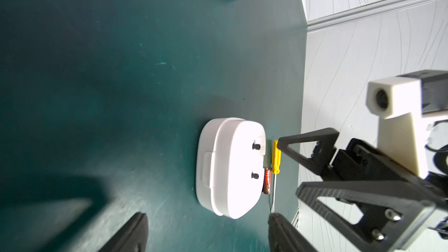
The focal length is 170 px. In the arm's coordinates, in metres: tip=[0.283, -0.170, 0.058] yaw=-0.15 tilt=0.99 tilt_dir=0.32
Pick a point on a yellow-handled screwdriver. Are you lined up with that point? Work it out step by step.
Yellow-handled screwdriver: pixel (277, 160)
Spot straight below the gripper: (156, 198)
Gap right in the image ~ 0.283 m
Gap up in the image ~ -0.030 m (measured parallel to the ground, though from here the point appears above the landing spot)
Image right, in the arm's axes = (cos(yaw), sin(yaw)) = (cos(-0.15), sin(-0.15)) = (0.989, -0.149)
Image up, in the arm's axes = (-sin(yaw), cos(yaw)) = (0.149, 0.989)
Move = gap right * image right + gap up * image up = 0.283 * (0.989, -0.149) + (-0.030) * (0.149, 0.989) = (0.275, -0.072) m
Target = tip + move = (0.283, -0.170) + (0.275, -0.072) = (0.558, -0.242) m
Distance to move = sqrt(0.275**2 + (-0.072)**2) = 0.284 m
Lined up (within 0.02 m)? 0.284 >= 0.02, so no
